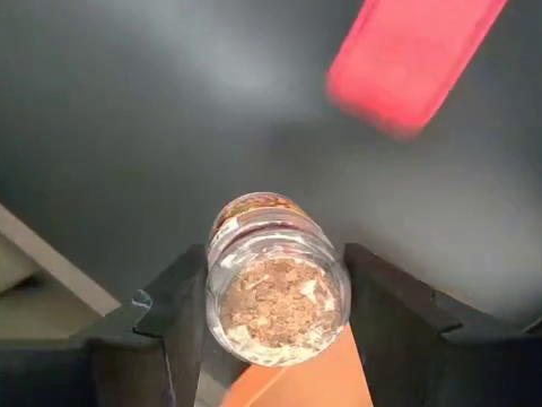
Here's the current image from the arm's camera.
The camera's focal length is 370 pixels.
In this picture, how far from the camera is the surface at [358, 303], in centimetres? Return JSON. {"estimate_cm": 9.3}
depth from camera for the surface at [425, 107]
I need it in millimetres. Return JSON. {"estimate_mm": 160}
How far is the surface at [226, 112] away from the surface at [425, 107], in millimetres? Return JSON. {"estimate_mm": 137}
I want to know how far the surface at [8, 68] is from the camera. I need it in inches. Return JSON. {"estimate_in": 10.7}
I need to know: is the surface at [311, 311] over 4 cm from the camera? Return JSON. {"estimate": true}
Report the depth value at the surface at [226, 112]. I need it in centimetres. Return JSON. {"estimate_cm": 25.5}
